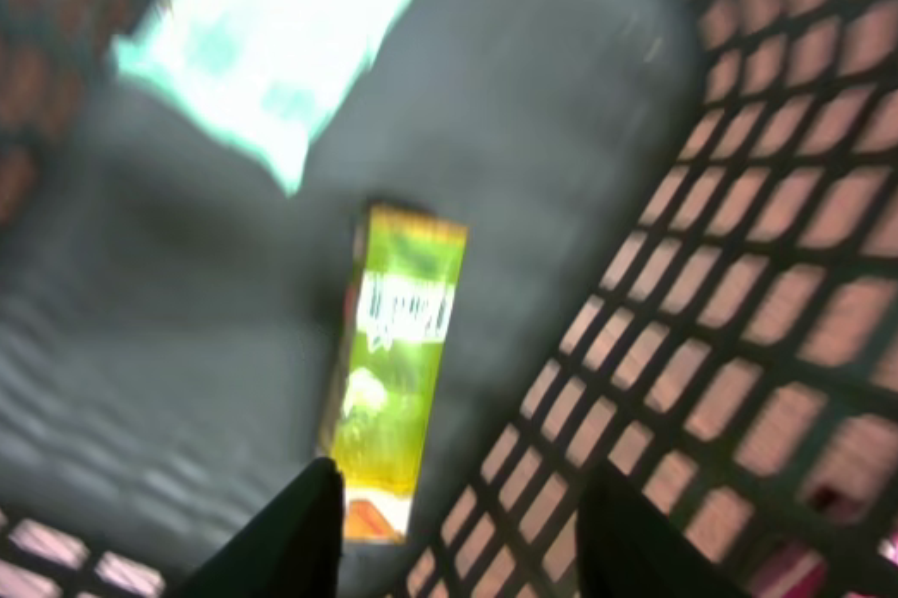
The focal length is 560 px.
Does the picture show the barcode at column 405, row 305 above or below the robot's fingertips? above
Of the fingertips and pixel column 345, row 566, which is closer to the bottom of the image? pixel column 345, row 566
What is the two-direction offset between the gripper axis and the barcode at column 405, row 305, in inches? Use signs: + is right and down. -0.7, 1.1
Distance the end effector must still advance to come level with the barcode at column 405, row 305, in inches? 4.7
